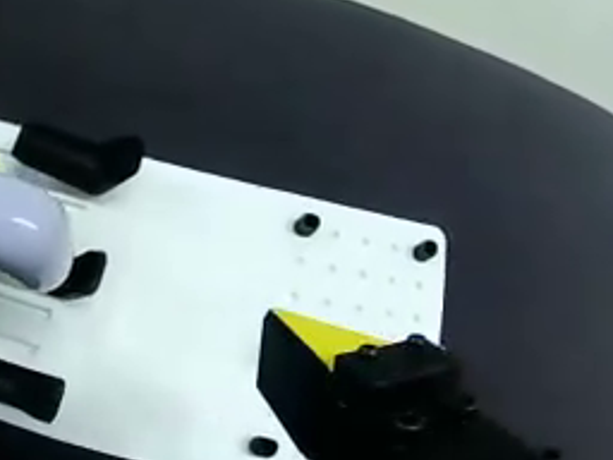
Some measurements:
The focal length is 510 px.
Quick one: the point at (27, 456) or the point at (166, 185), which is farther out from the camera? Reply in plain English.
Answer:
That would be the point at (166, 185).
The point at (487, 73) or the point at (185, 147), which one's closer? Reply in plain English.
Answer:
Should be the point at (185, 147).
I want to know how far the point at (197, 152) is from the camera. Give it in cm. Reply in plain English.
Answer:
28.8 cm or so.
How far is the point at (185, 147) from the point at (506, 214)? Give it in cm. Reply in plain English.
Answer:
About 23.9 cm.
